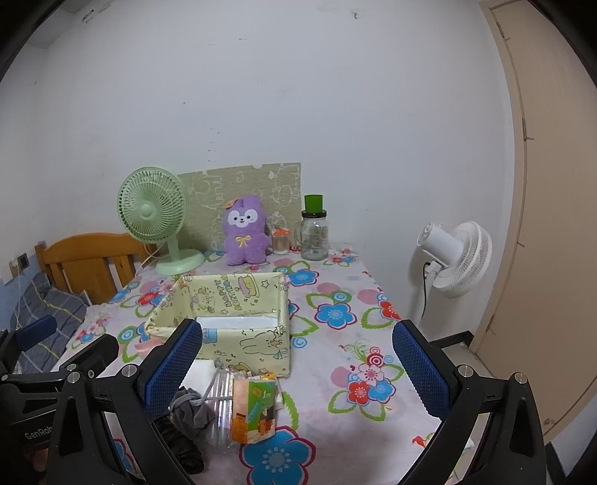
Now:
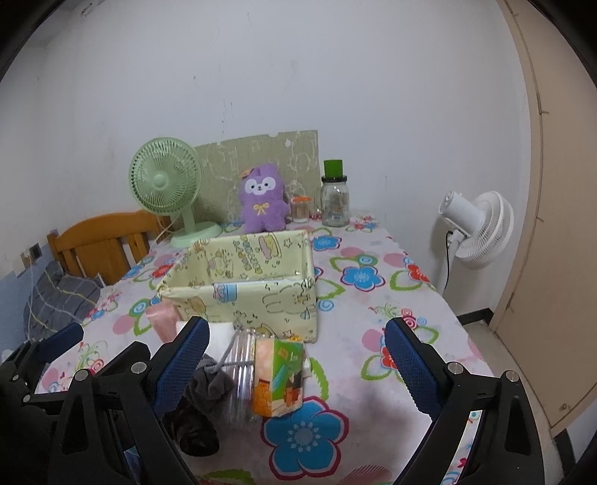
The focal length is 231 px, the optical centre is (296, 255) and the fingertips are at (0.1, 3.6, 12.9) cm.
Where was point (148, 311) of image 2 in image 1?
[137, 346]
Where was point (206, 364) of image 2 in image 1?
[191, 397]
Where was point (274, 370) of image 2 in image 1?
[249, 406]
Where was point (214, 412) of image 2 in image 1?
[199, 437]
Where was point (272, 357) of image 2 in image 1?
[247, 395]
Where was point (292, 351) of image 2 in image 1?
[265, 390]
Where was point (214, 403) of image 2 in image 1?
[199, 430]
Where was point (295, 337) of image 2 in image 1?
[269, 374]
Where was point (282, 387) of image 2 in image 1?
[256, 419]
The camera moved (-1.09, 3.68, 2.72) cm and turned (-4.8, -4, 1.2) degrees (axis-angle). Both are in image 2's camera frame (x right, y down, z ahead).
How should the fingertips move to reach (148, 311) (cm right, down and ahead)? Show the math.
Match in image 1: (137, 346)
Lens distortion: too large to triangulate
Depth by eye: about 22.7 cm
Right of the camera: about -17.7 cm
Down from the camera: about 6.6 cm
From the fingertips = (right, down, depth) - fingertips = (-17.7, 6.6, 22.7) - (0.1, 3.6, 12.9) = (-17.8, 3.0, 9.8) cm
Between the fingers? no
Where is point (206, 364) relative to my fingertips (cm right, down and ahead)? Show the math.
Match in image 1: (191, 397)
Lens distortion: too large to triangulate
Depth by eye: about 19.3 cm
Right of the camera: about -8.7 cm
Down from the camera: about 10.5 cm
From the fingertips = (right, down, depth) - fingertips = (-8.7, 10.5, 19.3) - (0.1, 3.6, 12.9) = (-8.8, 6.9, 6.4) cm
Between the fingers? no
